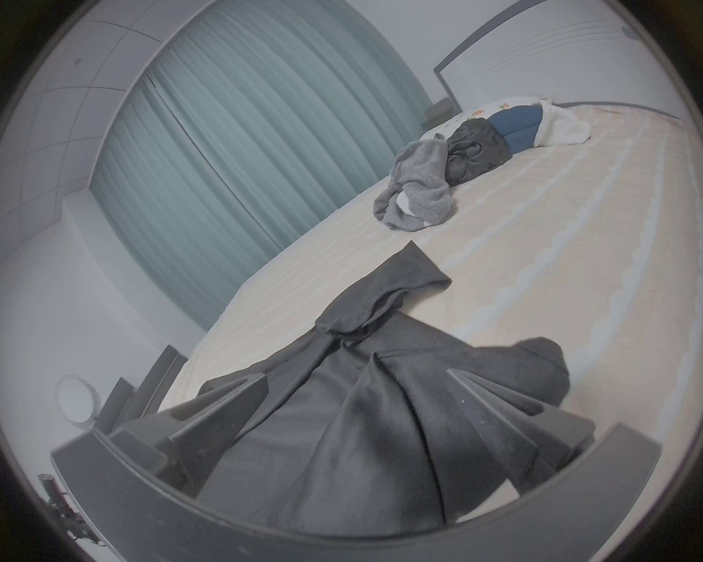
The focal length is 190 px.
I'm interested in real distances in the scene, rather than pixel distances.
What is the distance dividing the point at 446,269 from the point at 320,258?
371mm

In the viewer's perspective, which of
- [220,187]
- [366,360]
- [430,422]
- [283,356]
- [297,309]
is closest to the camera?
[430,422]

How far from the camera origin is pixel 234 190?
1314mm

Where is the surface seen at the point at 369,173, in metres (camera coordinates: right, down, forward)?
(0.144, -0.825, 1.327)

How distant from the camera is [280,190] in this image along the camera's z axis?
1.352 m

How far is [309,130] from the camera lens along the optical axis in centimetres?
114.1

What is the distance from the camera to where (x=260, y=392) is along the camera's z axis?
80 millimetres

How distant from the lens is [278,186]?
133.4 cm

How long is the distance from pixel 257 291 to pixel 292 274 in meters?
0.265

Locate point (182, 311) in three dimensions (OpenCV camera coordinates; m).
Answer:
(-2.108, 0.379, 1.884)

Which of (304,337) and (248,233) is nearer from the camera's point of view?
(304,337)

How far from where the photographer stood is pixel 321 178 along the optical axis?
1328mm

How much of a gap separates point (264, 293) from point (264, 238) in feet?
3.616

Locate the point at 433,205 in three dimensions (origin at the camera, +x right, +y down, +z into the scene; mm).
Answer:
(124, -114, 258)

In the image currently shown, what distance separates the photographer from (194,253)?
1550 mm

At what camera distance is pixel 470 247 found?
0.623ft

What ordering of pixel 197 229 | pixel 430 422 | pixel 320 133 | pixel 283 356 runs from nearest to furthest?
1. pixel 430 422
2. pixel 283 356
3. pixel 320 133
4. pixel 197 229

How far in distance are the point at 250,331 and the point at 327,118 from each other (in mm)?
1472

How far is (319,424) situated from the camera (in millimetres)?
142

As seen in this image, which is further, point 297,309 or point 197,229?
point 197,229

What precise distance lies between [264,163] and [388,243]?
1.436 m

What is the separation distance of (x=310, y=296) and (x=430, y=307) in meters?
0.240

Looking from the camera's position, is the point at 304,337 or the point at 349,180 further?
the point at 349,180
